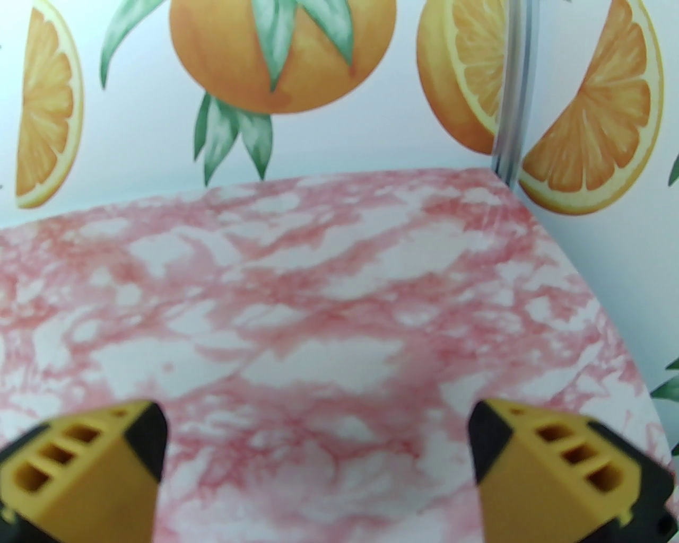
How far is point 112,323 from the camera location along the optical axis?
0.268 m

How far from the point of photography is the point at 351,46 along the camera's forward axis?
14.25 inches

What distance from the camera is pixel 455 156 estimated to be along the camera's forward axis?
461mm

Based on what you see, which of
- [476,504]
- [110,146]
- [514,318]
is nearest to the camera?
[476,504]

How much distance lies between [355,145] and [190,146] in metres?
0.215

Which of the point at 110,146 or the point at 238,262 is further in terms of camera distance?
the point at 110,146

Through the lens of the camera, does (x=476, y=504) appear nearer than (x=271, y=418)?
Yes

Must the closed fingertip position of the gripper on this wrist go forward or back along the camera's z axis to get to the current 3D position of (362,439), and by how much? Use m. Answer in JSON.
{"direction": "forward", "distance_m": 0.103}

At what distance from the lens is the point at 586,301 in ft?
0.835

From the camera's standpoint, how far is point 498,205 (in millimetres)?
376

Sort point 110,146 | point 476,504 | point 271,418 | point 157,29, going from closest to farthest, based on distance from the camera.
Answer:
point 476,504
point 271,418
point 157,29
point 110,146

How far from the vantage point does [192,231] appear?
365 mm

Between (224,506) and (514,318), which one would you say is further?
(514,318)

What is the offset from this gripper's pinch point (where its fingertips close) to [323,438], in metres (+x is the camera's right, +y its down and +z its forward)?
(0.000, 0.062, 0.105)

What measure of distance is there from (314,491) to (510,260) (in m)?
0.266

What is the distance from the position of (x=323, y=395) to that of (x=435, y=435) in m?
0.078

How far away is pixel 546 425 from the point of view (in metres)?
0.068

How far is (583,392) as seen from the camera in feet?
0.622

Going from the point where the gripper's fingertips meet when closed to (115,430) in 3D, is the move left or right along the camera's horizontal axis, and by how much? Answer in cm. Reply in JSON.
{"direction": "left", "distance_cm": 5.2}

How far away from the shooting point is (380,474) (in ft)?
0.570

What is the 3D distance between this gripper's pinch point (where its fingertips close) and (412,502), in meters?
0.124

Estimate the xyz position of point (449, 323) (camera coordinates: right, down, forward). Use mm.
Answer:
(100, 52, 256)

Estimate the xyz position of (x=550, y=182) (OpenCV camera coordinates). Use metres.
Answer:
(0.299, -0.094, 0.374)

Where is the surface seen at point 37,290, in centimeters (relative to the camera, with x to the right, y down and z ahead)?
(-32.2, 4.0, 30.2)

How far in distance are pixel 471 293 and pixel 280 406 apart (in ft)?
0.588

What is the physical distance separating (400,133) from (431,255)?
200mm

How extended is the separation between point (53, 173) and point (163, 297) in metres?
0.345
